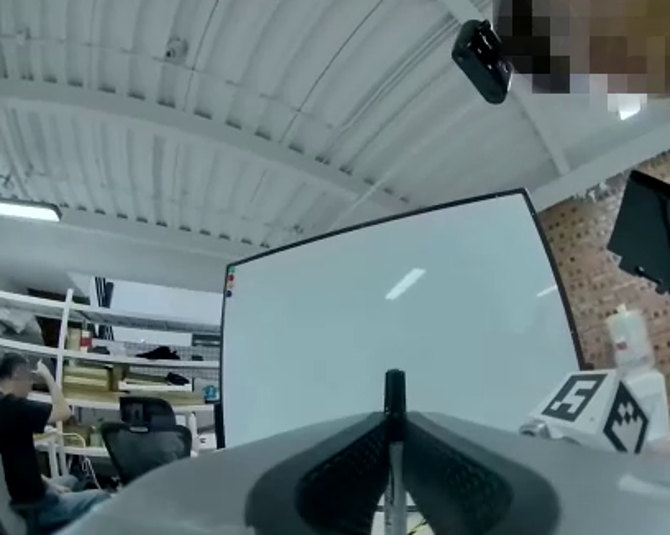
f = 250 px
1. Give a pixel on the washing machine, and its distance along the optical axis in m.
Not in this picture.
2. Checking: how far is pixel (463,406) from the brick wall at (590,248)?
Roughly 2.16 m.
